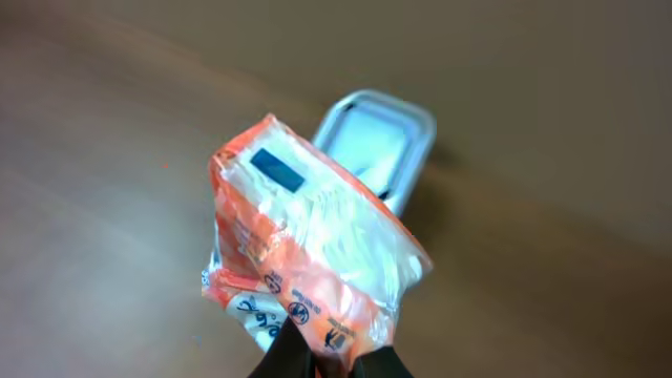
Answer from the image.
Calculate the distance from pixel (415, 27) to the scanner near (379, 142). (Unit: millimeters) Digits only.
114
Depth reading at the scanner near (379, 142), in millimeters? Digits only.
293
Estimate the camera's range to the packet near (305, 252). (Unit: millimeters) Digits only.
66
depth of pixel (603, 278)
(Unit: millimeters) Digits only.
311
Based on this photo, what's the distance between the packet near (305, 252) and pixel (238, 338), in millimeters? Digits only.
244
